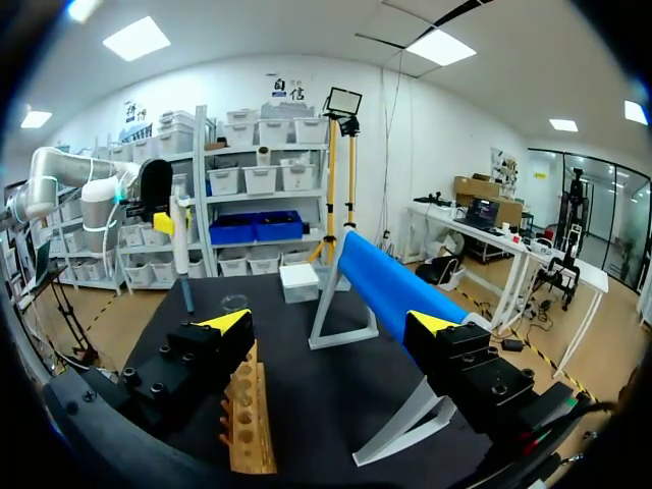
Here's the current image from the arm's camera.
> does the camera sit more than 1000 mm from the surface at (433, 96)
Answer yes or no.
Yes.
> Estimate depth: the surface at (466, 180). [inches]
Along the camera's viewing axis, the surface at (466, 180) is 100.8 in out.
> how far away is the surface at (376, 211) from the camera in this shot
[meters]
The surface at (376, 211) has a depth from the camera of 2.654 m.
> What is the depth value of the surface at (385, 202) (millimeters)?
The surface at (385, 202) sits 2650 mm from the camera.
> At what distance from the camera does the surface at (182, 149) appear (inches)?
The surface at (182, 149) is at a depth of 60.3 in.
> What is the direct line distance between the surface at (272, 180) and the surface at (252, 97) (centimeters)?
The straight-line distance between the surface at (272, 180) and the surface at (252, 97) is 116.7 cm.
